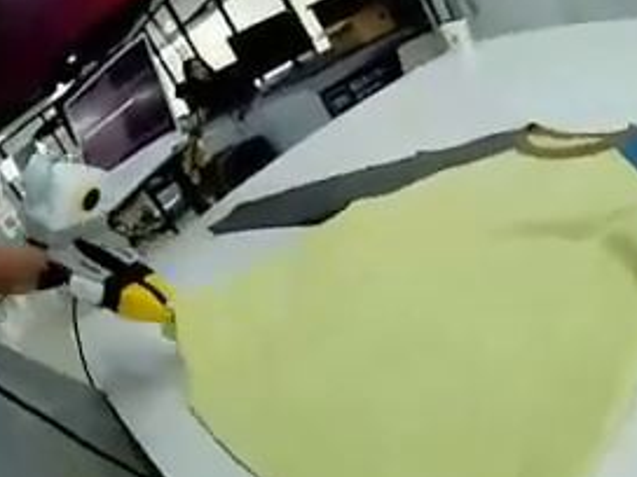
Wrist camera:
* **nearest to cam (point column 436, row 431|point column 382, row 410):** point column 436, row 431
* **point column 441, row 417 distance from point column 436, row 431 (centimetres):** 1.0
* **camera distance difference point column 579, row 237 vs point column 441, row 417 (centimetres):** 6.0
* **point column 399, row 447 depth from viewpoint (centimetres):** 25.8
